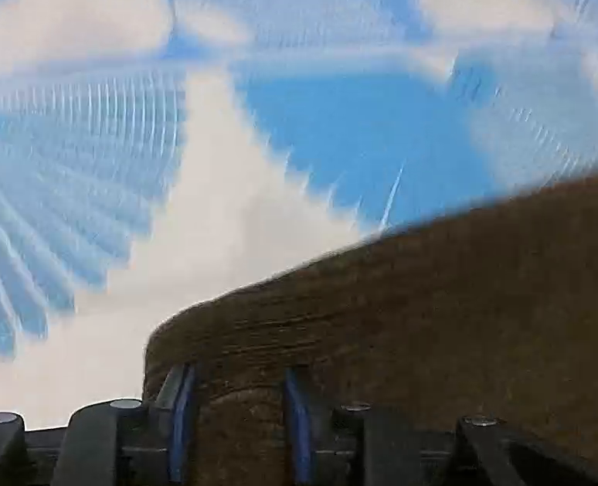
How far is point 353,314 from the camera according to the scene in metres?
0.148

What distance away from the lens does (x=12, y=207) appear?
0.222 m

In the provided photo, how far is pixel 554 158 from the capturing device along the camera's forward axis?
29.7 centimetres

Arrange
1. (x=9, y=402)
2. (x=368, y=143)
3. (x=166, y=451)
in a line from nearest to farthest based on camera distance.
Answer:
(x=166, y=451) → (x=9, y=402) → (x=368, y=143)

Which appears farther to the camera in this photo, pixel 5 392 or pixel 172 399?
pixel 5 392

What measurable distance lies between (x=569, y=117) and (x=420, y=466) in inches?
11.89

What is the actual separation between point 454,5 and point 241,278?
0.264 meters

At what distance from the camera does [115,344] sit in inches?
7.83

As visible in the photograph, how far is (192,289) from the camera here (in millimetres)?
217

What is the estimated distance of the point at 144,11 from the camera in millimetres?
306

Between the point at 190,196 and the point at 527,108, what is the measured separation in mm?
206

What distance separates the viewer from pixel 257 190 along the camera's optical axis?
249 millimetres

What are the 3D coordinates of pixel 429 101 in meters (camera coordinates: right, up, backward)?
(0.072, 0.077, -0.302)

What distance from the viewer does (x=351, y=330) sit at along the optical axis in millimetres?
146

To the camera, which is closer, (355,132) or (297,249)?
(297,249)

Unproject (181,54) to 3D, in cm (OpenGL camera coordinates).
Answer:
(-6.1, 10.1, -29.0)

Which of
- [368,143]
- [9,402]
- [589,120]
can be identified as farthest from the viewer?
[589,120]

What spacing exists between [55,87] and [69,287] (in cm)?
11.6

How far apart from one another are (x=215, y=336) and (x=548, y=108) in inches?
10.70

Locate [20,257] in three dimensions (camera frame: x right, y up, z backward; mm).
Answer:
(-111, -6, -211)

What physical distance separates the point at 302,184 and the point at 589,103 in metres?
0.215

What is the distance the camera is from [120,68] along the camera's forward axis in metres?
0.277
